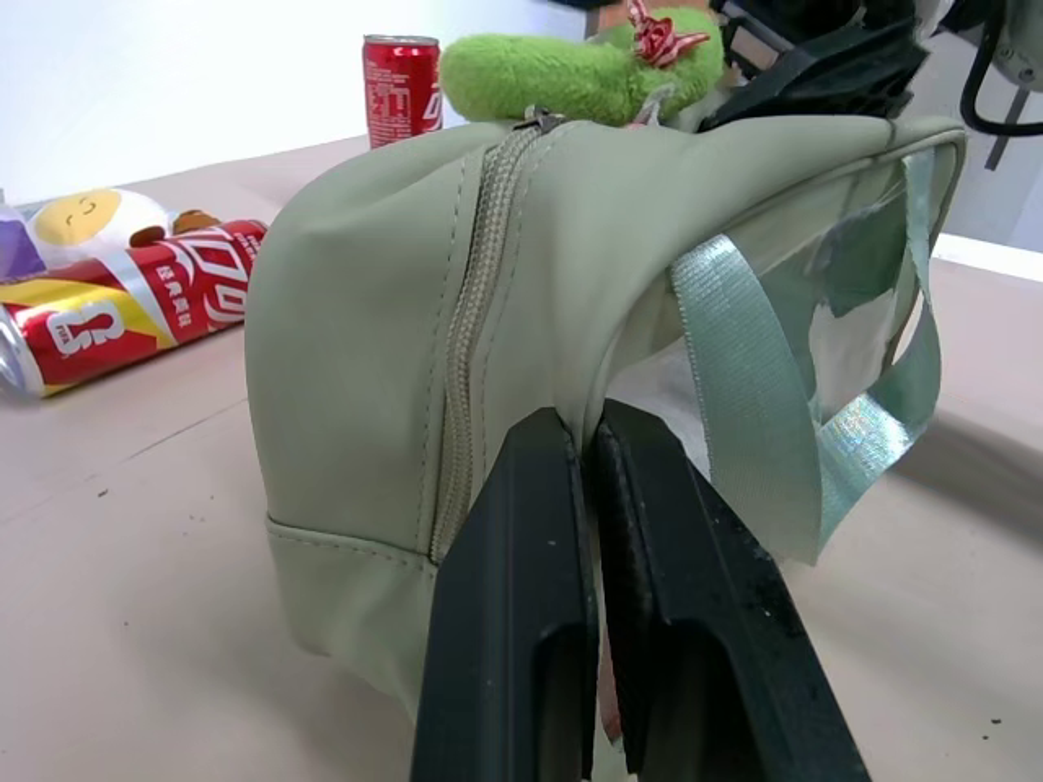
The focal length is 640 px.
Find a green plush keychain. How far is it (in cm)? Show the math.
Location: (598, 80)
Edges: (442, 84), (722, 51)
Size in pixels = √((722 − 442)² + (84 − 51)²) = 282 px
True size ≈ 7.4 cm
Distance from the camera = focal length × true size ÷ size in pixels = 640 × 7.4 ÷ 282 = 16.8 cm
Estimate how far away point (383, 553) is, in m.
0.14
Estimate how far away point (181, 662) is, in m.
0.19
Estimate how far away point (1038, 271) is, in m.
0.57
